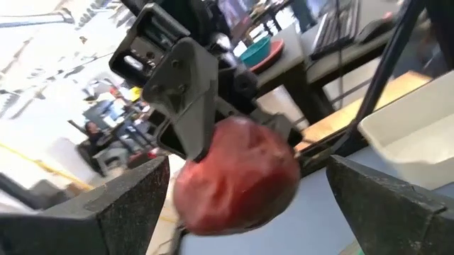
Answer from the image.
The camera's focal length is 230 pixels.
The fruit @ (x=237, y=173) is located 0.7 cm from the end effector's fingertips.
